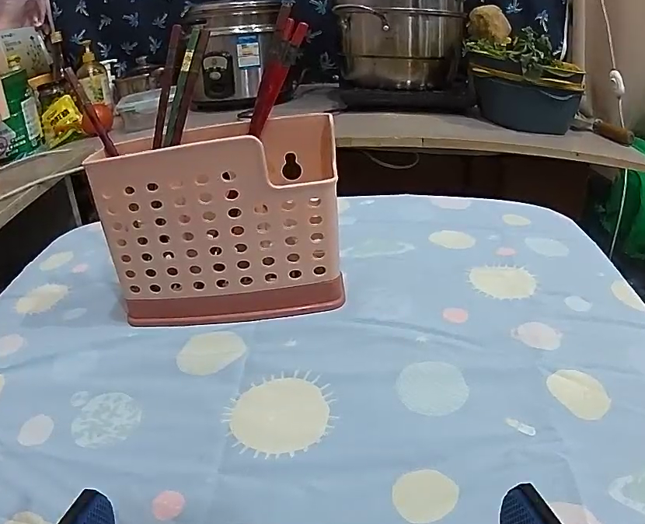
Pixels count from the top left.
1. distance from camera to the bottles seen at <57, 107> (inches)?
39.6 in
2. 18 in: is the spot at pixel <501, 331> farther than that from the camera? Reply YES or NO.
NO
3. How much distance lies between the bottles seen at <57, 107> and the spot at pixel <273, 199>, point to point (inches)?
37.9 in
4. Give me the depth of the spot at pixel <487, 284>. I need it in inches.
15.9 in
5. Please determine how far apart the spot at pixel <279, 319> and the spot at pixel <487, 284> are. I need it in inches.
7.2 in
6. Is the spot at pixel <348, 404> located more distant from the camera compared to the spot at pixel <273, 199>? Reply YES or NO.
NO
